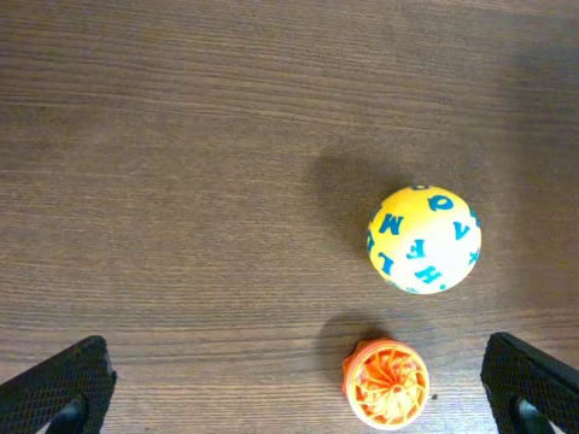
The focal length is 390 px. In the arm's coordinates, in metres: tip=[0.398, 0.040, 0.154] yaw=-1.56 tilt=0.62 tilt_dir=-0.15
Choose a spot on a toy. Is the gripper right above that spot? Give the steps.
Toy: at (385, 368)
Spot straight below the gripper: (270, 307)
Offset right in the image ≈ 0.070 m
Offset up in the image ≈ -0.035 m
Image right, in the arm's axes = (cos(yaw), sin(yaw)) = (cos(-1.56), sin(-1.56)) = (0.011, -1.000)
Image up, in the arm's axes = (-sin(yaw), cos(yaw)) = (1.000, 0.011)
Move = offset right × image right + offset up × image up = 0.070 × (0.011, -1.000) + (-0.035) × (1.000, 0.011) = (-0.034, -0.070) m
Goal = tip + move = (0.398, 0.040) + (-0.034, -0.070) = (0.364, -0.030) m
Distance to move = √((-0.034)² + (-0.070)²) = 0.078 m
Lined up (within 0.02 m)? 0.078 ≥ 0.02, so no
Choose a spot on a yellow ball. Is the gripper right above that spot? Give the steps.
Yellow ball: at (425, 235)
Spot straight below the gripper: (270, 307)
Offset right in the image ≈ 0.079 m
Offset up in the image ≈ 0.043 m
Image right, in the arm's axes = (cos(yaw), sin(yaw)) = (cos(-1.56), sin(-1.56)) = (0.011, -1.000)
Image up, in the arm's axes = (-sin(yaw), cos(yaw)) = (1.000, 0.011)
Move = offset right × image right + offset up × image up = 0.079 × (0.011, -1.000) + 0.043 × (1.000, 0.011) = (0.044, -0.079) m
Goal = tip + move = (0.398, 0.040) + (0.044, -0.079) = (0.442, -0.039) m
Distance to move = √(0.044² + (-0.079)²) = 0.090 m
Lined up (within 0.02 m)? 0.090 ≥ 0.02, so no
